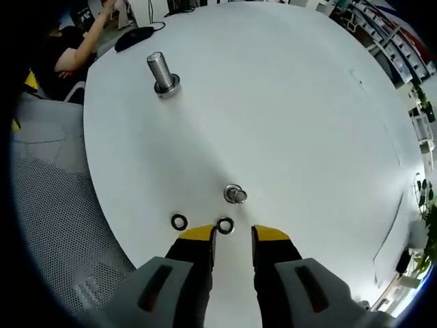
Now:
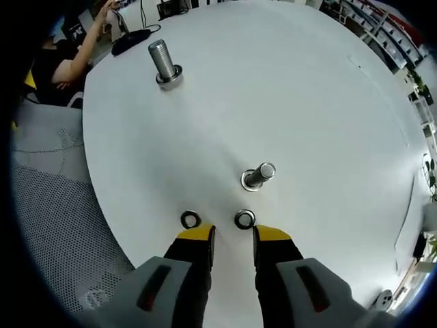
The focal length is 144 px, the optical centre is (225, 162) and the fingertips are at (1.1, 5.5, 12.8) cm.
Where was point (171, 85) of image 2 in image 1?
[169, 94]
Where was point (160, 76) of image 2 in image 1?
[159, 86]
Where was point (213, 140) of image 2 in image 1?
[208, 148]
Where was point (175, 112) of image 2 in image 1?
[171, 121]
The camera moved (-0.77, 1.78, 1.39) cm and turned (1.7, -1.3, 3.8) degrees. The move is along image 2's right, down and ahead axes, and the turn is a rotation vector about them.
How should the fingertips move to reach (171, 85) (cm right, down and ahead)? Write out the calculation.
Same point in image 1: (169, 94)
Lens distortion: too large to triangulate
Depth by eye ≈ 14.8 cm
Right of the camera ≈ -6.5 cm
Down from the camera ≈ -9.5 cm
From the fingertips = (right, down, depth) − fingertips = (-6.5, -9.5, 14.8) − (1.1, 5.5, 12.8) = (-7.6, -15.0, 2.0) cm
Between the fingers? no
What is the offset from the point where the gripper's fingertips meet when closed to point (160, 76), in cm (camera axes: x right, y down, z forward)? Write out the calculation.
Same point in image 1: (159, 86)
Lens distortion: too large to triangulate
Depth by eye ≈ 13.7 cm
Right of the camera ≈ -7.7 cm
Down from the camera ≈ -10.3 cm
From the fingertips = (right, down, depth) − fingertips = (-7.7, -10.3, 13.7) − (1.1, 5.5, 12.8) = (-8.8, -15.8, 0.9) cm
Between the fingers? no
